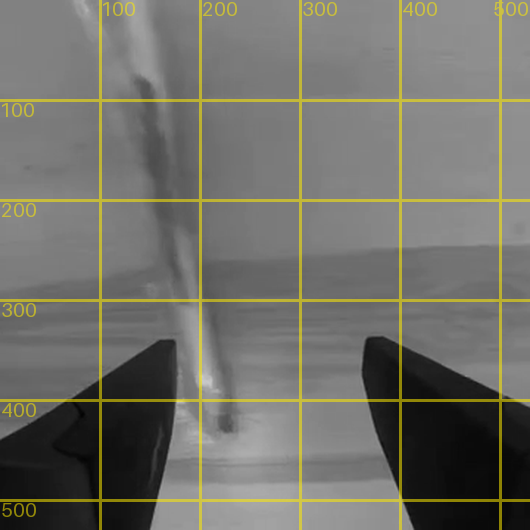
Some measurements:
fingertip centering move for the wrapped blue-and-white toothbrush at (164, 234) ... 3.0 centimeters to the left; 1.8 centimeters up
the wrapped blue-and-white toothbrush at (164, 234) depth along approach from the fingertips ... 3.5 centimeters
